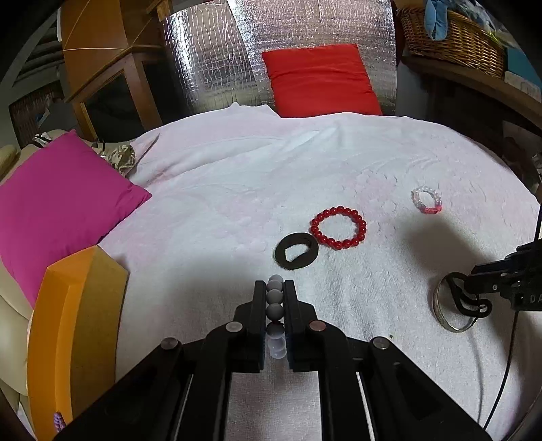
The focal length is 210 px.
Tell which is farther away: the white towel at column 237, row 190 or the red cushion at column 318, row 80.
The red cushion lies farther out.
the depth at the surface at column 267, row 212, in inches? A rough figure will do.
Roughly 11 inches.
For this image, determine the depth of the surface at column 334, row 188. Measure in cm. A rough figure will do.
The camera is 28 centimeters from the surface at column 334, row 188.
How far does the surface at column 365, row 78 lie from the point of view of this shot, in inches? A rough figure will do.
Depth: 23 inches.
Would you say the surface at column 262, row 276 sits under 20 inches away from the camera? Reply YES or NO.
YES
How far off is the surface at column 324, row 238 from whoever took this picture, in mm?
That's 221 millimeters.
